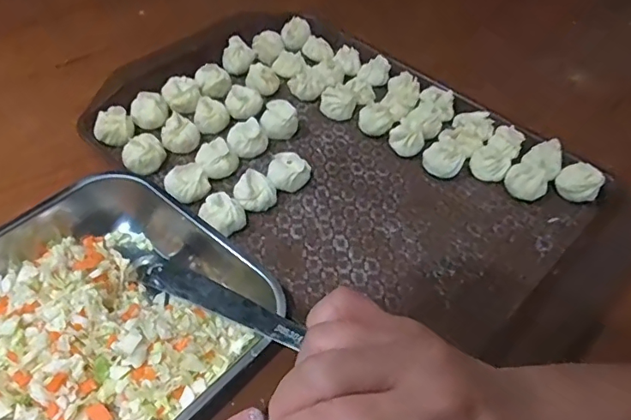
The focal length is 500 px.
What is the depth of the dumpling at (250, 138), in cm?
42.5
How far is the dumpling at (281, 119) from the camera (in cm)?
44.3
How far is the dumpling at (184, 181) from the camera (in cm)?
39.7
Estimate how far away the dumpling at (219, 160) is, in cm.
41.3
